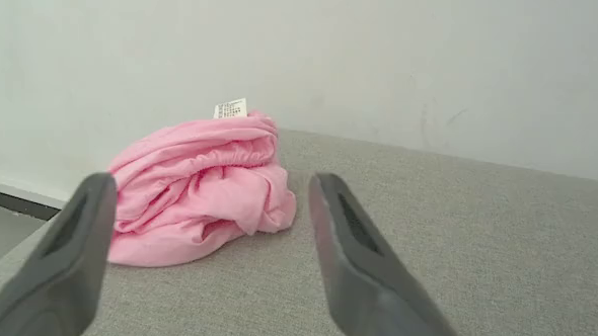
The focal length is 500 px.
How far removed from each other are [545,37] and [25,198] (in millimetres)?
999

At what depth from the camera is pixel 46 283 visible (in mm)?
73

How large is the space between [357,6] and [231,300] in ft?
1.437

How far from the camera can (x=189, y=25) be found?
2.338ft

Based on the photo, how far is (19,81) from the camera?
869 millimetres

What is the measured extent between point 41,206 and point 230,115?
819 millimetres

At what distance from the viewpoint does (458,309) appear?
0.320m

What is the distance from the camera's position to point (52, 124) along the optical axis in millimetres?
897

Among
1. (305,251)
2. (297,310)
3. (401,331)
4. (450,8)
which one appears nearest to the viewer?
(401,331)

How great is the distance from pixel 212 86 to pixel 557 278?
21.11 inches

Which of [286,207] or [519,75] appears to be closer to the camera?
[286,207]

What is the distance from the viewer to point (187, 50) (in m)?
0.735

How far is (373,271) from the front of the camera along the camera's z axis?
8.0 cm

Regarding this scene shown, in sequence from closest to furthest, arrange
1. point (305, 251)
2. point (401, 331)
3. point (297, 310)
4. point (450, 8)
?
point (401, 331)
point (297, 310)
point (305, 251)
point (450, 8)

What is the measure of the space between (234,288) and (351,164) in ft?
0.662

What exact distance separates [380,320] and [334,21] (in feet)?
2.012

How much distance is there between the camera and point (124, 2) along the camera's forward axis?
72.3 centimetres

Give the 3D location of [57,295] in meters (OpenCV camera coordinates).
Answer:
(-0.037, 0.020, 0.074)

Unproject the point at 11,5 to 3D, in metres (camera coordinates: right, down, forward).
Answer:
(-0.497, -0.280, 0.789)

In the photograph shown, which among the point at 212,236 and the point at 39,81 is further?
the point at 39,81

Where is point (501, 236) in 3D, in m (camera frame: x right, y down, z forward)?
(0.144, 0.048, 0.389)

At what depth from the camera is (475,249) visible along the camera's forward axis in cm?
37.3

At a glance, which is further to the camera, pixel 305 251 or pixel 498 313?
pixel 305 251
